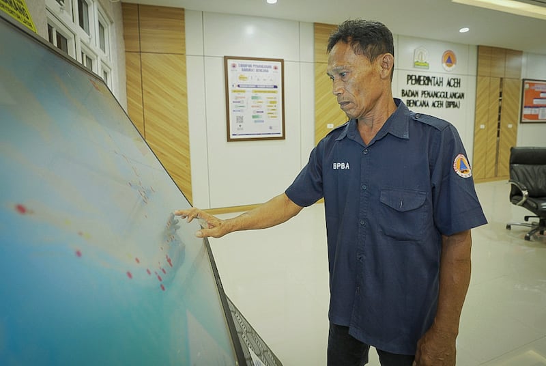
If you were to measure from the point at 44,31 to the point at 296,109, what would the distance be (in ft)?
15.3

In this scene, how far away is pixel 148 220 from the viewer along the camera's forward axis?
78 centimetres

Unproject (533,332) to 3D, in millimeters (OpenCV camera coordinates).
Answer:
(1831, 1049, 2266)

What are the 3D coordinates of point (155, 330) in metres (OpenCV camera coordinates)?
(-0.19, 0.24, 0.52)

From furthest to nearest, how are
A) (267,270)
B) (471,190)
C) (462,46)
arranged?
(462,46) → (267,270) → (471,190)

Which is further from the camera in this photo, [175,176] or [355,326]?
[175,176]

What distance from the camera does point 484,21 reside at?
5.98 m

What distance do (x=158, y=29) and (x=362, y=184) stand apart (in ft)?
16.1

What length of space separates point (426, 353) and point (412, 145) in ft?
2.30

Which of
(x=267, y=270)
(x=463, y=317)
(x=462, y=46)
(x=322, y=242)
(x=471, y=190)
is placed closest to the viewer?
(x=471, y=190)

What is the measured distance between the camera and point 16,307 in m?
0.35

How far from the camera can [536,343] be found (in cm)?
214

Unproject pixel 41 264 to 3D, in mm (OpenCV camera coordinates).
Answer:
(-288, 101, 401)

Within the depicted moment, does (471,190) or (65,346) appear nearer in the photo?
(65,346)

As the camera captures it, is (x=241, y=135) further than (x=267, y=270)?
Yes

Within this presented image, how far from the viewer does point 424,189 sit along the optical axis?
109cm

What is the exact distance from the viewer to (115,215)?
24.7 inches

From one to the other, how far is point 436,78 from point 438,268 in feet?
24.3

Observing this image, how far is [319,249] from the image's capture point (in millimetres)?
3957

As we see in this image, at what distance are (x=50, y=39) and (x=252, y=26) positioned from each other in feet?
12.6

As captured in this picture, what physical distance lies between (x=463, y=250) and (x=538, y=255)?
3.49m

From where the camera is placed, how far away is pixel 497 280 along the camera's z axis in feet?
9.94

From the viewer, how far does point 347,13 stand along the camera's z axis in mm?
5457
